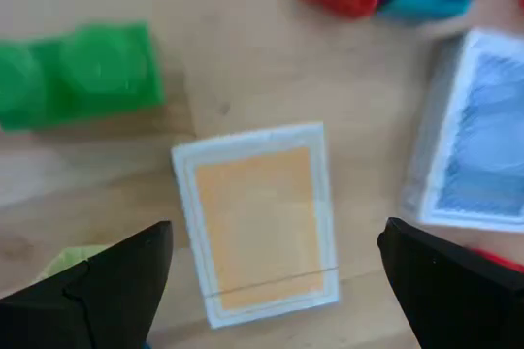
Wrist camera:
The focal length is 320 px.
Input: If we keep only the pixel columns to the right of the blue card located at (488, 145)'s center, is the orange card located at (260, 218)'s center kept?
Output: No.
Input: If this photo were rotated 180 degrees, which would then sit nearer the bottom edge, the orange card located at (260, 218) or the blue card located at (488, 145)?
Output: The blue card.
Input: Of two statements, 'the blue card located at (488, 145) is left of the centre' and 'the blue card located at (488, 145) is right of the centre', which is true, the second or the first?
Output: The second.
